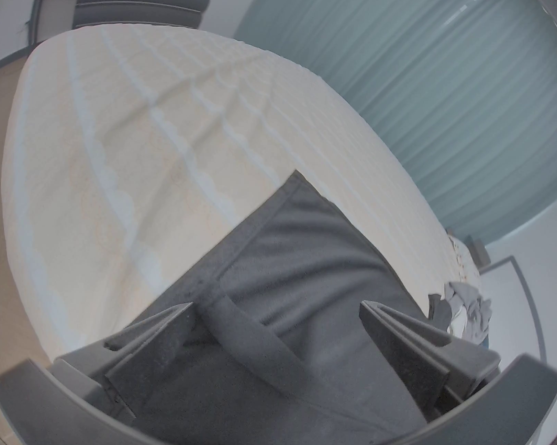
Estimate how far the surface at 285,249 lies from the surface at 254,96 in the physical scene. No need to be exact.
about 29 centimetres
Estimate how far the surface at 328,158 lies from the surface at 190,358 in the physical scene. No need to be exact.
about 34 centimetres
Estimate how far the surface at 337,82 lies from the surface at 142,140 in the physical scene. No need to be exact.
about 163 centimetres
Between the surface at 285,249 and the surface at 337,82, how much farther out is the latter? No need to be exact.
about 103 centimetres
